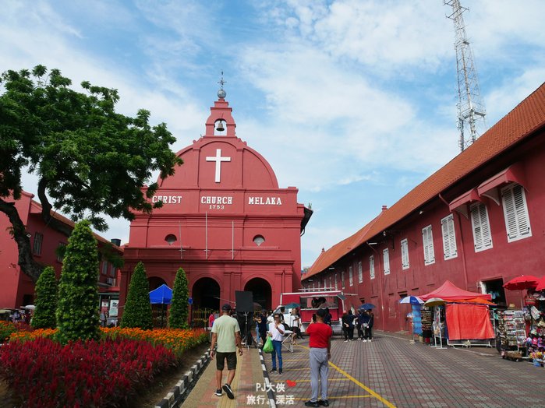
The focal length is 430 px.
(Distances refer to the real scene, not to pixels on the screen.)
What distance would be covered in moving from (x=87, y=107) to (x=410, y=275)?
16265mm

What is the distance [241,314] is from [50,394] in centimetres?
923

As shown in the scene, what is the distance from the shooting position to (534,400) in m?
6.61

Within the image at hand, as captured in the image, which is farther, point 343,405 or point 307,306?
point 307,306

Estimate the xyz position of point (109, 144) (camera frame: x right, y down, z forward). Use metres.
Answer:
(-6.24, -2.29, 16.61)

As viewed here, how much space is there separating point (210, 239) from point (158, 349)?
18.8m

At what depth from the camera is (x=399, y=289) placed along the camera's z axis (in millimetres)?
22031

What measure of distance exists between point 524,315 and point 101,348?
10.0m

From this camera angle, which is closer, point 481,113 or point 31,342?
point 31,342

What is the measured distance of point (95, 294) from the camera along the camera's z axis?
30.6 feet

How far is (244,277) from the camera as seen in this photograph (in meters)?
24.7

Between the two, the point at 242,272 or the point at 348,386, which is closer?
the point at 348,386

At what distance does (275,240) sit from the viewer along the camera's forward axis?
27859 millimetres

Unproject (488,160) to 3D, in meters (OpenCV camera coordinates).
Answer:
(6.32, -1.29, 12.69)

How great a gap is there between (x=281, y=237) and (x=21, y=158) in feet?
51.9

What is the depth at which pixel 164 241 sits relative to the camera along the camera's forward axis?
27.5 m

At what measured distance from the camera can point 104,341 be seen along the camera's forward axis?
912 centimetres

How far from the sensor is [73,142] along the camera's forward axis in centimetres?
1547

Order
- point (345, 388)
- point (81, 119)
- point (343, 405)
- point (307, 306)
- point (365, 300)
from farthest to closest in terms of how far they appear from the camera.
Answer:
point (365, 300)
point (307, 306)
point (81, 119)
point (345, 388)
point (343, 405)

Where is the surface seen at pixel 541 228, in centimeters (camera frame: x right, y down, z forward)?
(710, 65, 1145)

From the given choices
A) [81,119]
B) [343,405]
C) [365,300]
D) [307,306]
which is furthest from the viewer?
[365,300]

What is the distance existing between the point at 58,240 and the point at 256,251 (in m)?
13.2

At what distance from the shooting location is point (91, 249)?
956 centimetres
